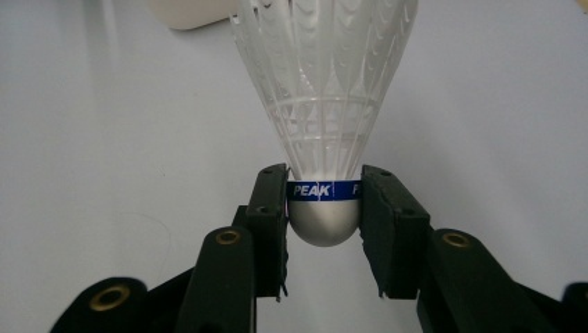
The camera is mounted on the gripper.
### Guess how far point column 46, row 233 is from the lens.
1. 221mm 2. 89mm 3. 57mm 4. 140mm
1

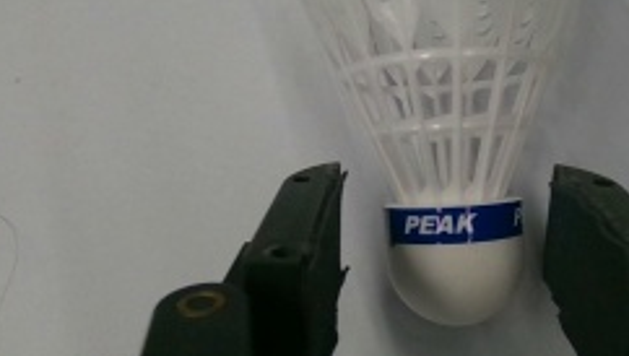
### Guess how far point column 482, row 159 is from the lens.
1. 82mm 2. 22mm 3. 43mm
1

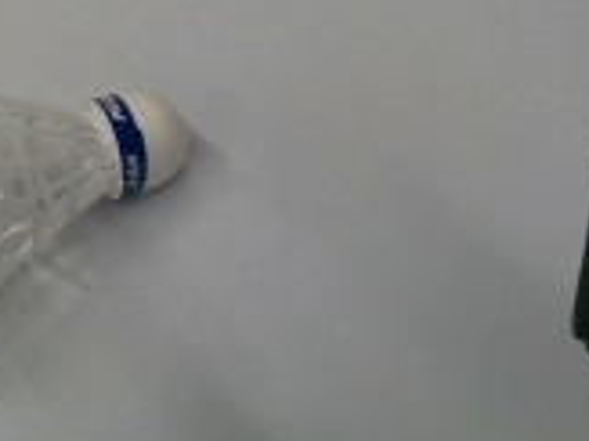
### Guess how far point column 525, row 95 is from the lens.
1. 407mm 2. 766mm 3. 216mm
3

